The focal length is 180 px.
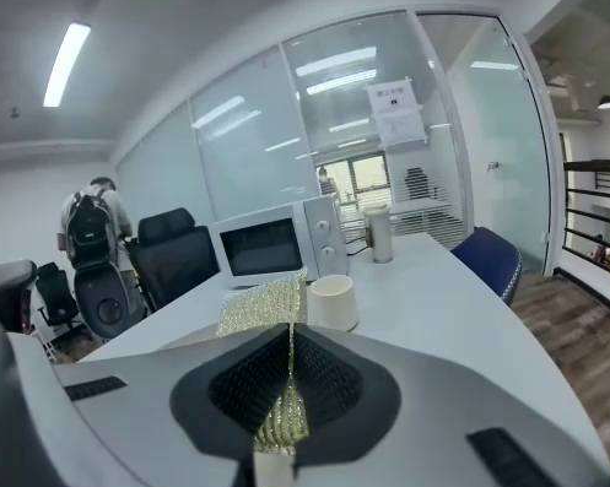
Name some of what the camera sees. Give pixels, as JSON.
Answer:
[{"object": "glittery scrubber", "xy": [262, 312]}]

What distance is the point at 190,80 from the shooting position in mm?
1328

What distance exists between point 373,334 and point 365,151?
1192 millimetres

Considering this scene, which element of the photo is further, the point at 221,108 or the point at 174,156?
the point at 174,156

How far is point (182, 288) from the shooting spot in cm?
93.8

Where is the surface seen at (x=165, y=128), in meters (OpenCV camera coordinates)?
(-1.613, -1.330, 1.589)

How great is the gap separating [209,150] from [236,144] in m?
0.328

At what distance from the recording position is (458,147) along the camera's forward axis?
0.963m

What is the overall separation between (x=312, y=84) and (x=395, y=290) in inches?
56.64

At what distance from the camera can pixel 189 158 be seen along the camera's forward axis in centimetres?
159.7

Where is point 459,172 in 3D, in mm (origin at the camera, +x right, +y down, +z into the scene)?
(1061, -465, 1020)

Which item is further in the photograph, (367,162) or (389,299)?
(367,162)

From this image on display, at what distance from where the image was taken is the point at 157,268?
0.866 metres

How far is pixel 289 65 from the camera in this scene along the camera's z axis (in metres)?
1.071

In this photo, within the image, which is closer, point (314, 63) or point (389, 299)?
point (389, 299)

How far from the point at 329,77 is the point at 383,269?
1346 mm

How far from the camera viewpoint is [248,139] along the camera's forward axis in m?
1.365

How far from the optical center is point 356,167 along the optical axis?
1.220 m
